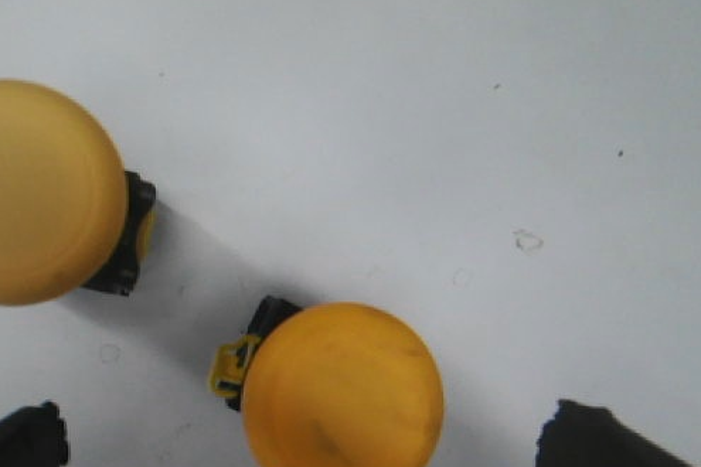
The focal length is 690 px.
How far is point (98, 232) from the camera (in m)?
0.121
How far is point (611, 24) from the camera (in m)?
0.218
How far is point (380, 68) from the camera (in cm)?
20.7
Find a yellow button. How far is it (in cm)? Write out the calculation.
Pixel: (9, 183)
Endpoints: (9, 81), (9, 303)
Span in pixels = 303 - 81 = 222 px
Actual span ≈ 3.8 cm
Depth = focal length × actual span / span in pixels = 690 × 3.8 / 222 = 11.8 cm
